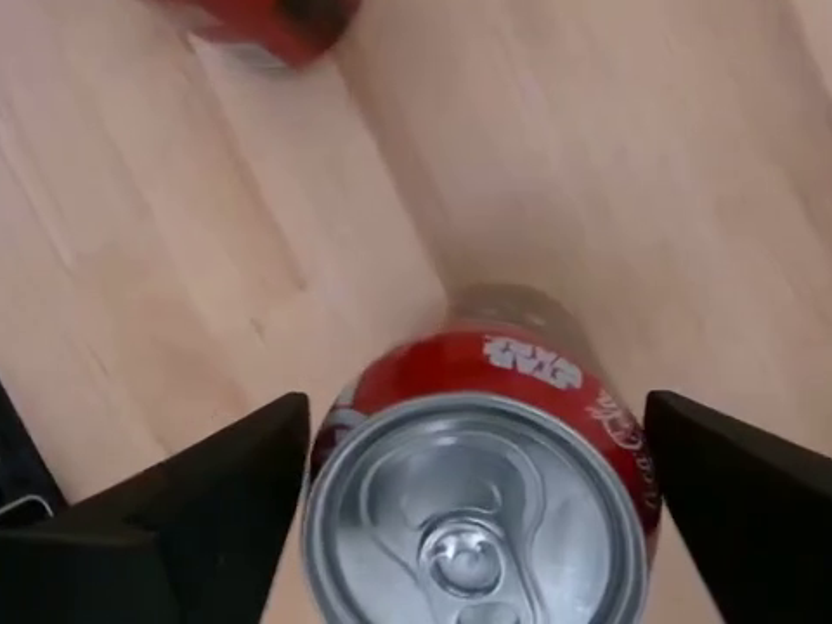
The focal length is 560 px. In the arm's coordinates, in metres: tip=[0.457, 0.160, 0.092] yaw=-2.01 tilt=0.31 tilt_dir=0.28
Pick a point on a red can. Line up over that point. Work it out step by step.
Red can: at (477, 468)
Spot straight below the gripper: (484, 411)
Offset right in the picture ≈ 0.001 m
Offset up in the picture ≈ 0.000 m
Picture right, in the arm's axes = (cos(yaw), sin(yaw)) = (cos(-2.01), sin(-2.01)) = (-0.425, -0.905)
Picture up, in the arm's axes = (-sin(yaw), cos(yaw)) = (0.905, -0.425)
Move = offset right × picture right + offset up × picture up = 0.001 × (-0.425, -0.905) + 0.000 × (0.905, -0.425) = (0.000, -0.001) m
Target = tip + move = (0.457, 0.160) + (0.000, -0.001) = (0.457, 0.159) m
Distance to move = √(0.000² + (-0.001)²) = 0.001 m
Lined up before moving (within 0.02 m)? 0.001 < 0.02, so yes
